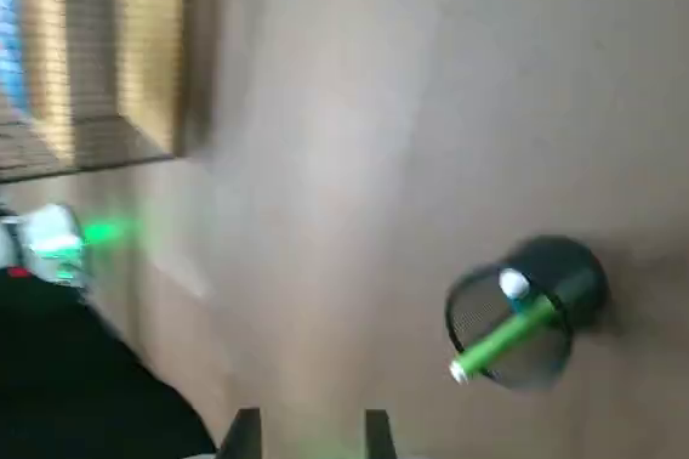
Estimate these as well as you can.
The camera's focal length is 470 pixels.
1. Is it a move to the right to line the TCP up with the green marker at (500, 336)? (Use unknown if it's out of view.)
yes
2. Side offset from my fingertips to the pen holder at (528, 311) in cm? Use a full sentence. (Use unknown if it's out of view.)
Centering the tool tip on the pen holder at (528, 311) calls for a sideways translation of 13.0 cm to the right.
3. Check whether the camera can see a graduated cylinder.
no
